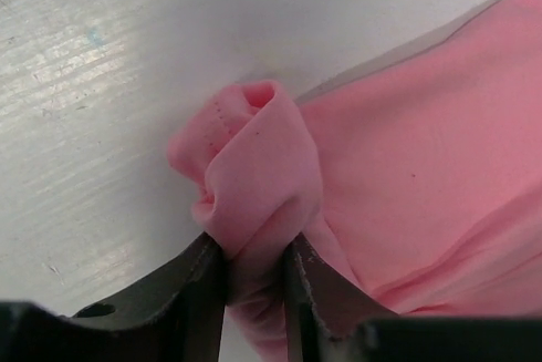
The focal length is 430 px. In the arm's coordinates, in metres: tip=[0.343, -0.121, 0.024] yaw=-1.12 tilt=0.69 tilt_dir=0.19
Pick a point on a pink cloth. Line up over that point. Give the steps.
Pink cloth: at (457, 181)
Going straight down, the gripper lands at: (255, 232)
Offset right in the image ≈ 0.085 m
Offset up in the image ≈ 0.012 m
Image right, in the arm's axes = (cos(yaw), sin(yaw)) = (cos(-1.12), sin(-1.12)) = (0.436, -0.900)
Image up, in the arm's axes = (-sin(yaw), cos(yaw)) = (0.900, 0.436)
Move = offset right * image right + offset up * image up = 0.085 * (0.436, -0.900) + 0.012 * (0.900, 0.436) = (0.048, -0.071) m
Goal = tip + move = (0.343, -0.121) + (0.048, -0.071) = (0.391, -0.192) m
Distance to move = sqrt(0.048^2 + (-0.071)^2) = 0.086 m
Lined up before moving (within 0.02 m)? 0.086 >= 0.02, so no
